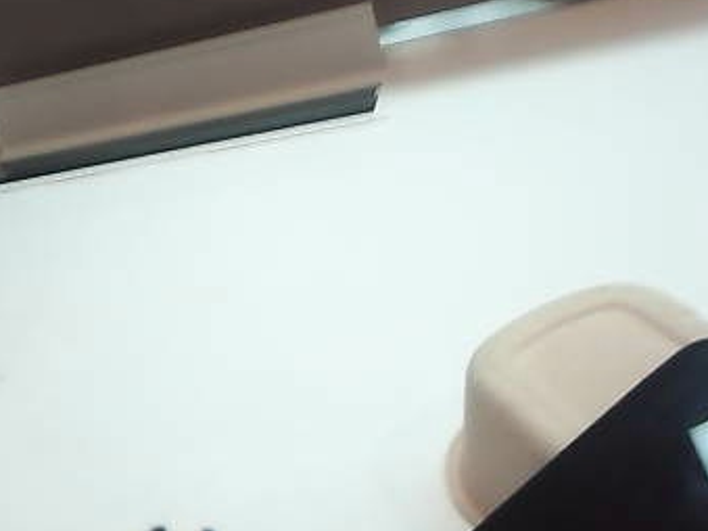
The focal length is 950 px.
The estimated depth of point (339, 241) from the camera is 54.7 centimeters.
Going straight from point (550, 521) to point (473, 151) covers 36.1 centimeters.
Point (278, 295) sits 51.5 centimeters from the camera.
Point (9, 235) appears at a camera distance of 68.0 centimeters.
Comparing how far point (550, 521) and point (473, 151) are from the camera, the nearer is point (550, 521).
Point (310, 402) has a depth from the camera of 43.0 centimeters.
Measured point to point, point (673, 53) and point (9, 235) are 48.2 centimeters apart.
